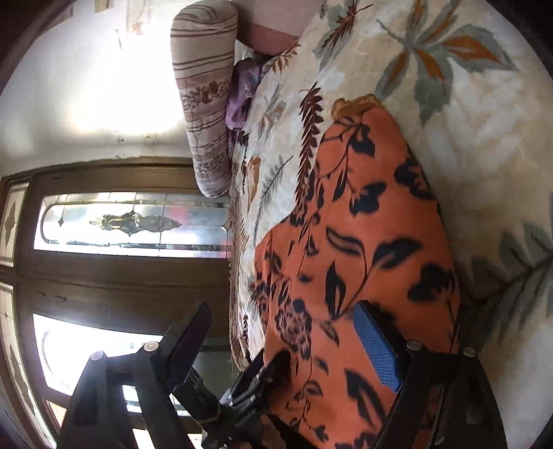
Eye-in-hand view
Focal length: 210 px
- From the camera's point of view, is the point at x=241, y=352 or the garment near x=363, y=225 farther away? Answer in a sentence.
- Between the point at x=241, y=352 and the garment near x=363, y=225, the one that lies farther from the camera is the point at x=241, y=352.
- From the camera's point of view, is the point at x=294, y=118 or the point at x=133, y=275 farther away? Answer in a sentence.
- Between the point at x=294, y=118 and the point at x=133, y=275, the one that lies farther from the camera is the point at x=133, y=275.
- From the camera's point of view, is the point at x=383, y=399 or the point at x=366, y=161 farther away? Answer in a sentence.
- Between the point at x=383, y=399 and the point at x=366, y=161, the one that lies farther from the camera is the point at x=366, y=161.
